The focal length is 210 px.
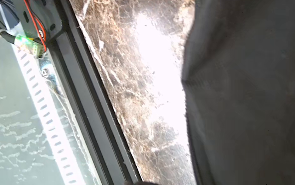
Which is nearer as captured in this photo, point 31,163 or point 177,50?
point 177,50

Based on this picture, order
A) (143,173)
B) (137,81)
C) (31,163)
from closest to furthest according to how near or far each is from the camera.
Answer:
1. (137,81)
2. (143,173)
3. (31,163)

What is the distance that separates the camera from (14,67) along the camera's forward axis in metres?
0.318

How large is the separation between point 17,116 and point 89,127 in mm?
147

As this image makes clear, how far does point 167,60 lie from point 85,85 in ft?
0.377

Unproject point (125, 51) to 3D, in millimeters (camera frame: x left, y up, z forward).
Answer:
(27, 44, 238)

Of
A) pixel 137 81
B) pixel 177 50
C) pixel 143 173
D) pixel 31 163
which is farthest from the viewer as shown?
pixel 31 163

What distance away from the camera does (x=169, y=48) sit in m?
0.216

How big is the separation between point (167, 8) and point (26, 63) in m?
0.226

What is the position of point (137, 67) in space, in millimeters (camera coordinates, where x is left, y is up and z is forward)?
(12, 27, 236)

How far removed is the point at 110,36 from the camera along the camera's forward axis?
0.792ft

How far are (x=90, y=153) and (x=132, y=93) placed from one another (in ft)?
0.346

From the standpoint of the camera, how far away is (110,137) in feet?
0.886

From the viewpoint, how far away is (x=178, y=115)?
22.8 centimetres

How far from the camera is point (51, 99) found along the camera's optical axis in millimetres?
296

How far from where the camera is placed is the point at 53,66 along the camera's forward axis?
0.282 metres

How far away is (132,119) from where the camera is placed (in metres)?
0.252

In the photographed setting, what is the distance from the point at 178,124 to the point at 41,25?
0.663 ft

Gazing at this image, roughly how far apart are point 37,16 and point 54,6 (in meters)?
0.027

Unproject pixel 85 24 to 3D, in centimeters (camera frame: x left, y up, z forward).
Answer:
(7.7, 7.8, 25.1)

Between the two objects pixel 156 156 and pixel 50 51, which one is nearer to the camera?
pixel 156 156

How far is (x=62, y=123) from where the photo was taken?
0.966ft
